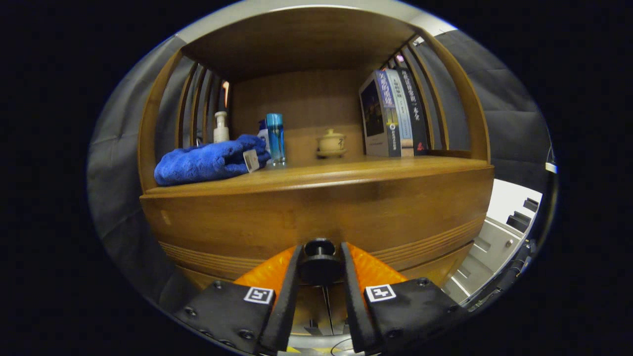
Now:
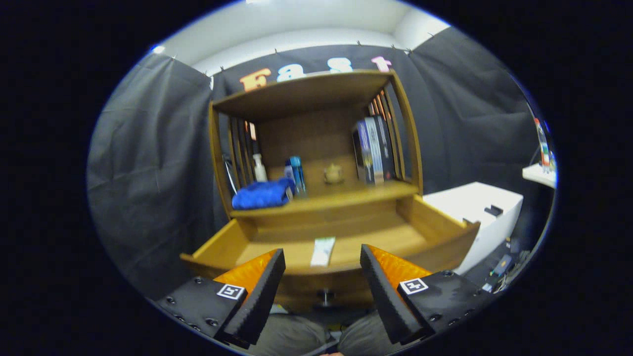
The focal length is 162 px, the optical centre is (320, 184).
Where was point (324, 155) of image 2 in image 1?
[318, 122]
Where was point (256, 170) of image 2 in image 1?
[216, 133]
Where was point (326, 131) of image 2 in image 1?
[324, 92]
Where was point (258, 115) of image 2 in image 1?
[233, 67]
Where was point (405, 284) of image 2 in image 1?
on the gripper
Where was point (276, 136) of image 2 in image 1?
[255, 98]
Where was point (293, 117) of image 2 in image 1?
[280, 75]
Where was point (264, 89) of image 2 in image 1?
[251, 20]
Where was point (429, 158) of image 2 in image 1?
hidden
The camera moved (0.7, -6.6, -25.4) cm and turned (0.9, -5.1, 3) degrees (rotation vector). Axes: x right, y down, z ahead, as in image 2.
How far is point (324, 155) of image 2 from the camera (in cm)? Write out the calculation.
Match in image 1: (318, 122)
Lens distortion: too large to triangulate
Depth: about 74.1 cm
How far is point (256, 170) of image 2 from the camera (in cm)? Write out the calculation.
Match in image 1: (216, 133)
Lens distortion: too large to triangulate
Depth: about 63.4 cm
